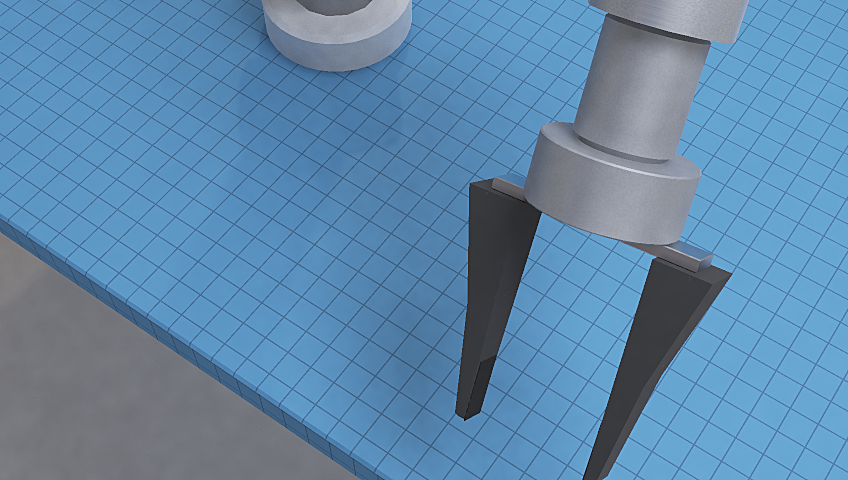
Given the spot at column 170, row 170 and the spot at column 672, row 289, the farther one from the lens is the spot at column 170, row 170.
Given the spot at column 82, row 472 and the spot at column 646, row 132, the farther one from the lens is the spot at column 82, row 472.
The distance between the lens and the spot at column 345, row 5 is 76.5 cm.
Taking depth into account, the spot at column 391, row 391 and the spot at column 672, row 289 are 23.7 cm apart.
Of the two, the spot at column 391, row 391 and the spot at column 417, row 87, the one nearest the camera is the spot at column 391, row 391.
